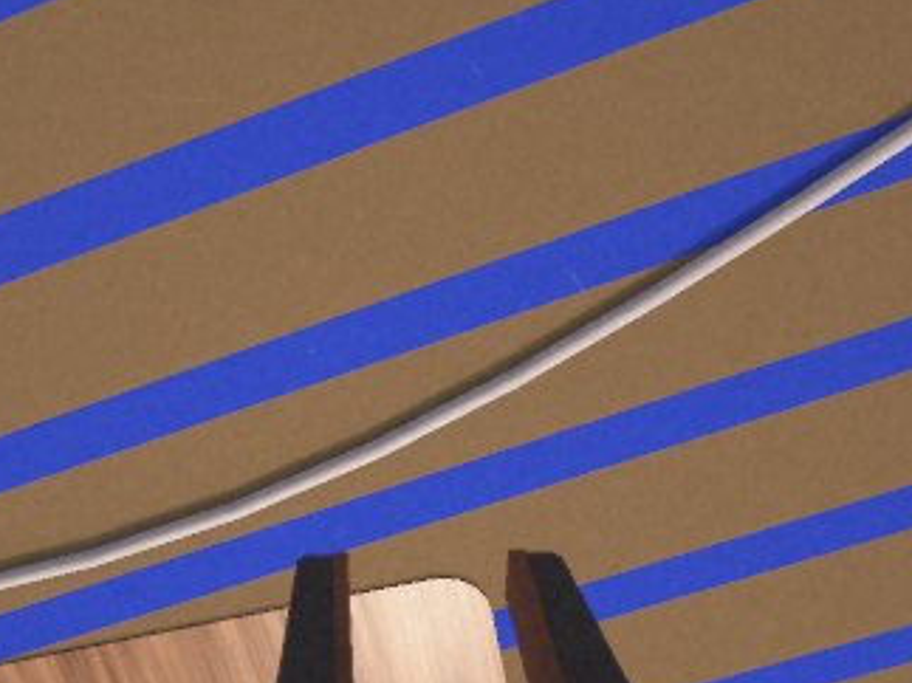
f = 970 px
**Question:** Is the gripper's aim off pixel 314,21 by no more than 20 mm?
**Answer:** no

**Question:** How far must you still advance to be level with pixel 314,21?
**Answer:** approximately 117 mm

